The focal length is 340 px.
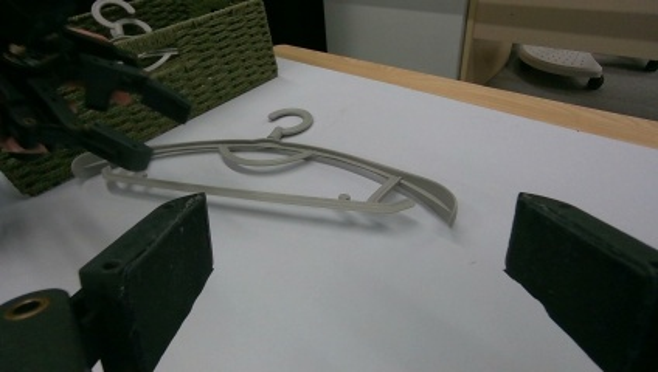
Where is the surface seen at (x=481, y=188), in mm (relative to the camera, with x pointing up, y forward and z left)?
(-3, 308, -140)

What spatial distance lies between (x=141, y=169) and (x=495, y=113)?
37.6cm

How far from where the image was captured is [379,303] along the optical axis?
235 millimetres

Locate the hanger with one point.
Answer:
[256,196]

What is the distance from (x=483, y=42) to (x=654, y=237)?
1481mm

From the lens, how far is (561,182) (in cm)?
30.2

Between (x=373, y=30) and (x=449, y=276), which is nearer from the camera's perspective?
(x=449, y=276)

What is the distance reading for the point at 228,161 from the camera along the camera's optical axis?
389 millimetres

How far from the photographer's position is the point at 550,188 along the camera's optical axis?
0.978 feet

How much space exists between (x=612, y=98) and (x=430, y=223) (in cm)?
171.1

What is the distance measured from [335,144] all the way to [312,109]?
96 millimetres

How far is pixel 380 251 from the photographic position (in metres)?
0.267

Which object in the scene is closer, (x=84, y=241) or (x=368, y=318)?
(x=368, y=318)

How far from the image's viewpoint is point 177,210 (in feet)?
0.265

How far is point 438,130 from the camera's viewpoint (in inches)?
15.18

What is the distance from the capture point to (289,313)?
0.236 meters

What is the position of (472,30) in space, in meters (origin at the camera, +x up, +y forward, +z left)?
(0.634, 1.367, -0.587)
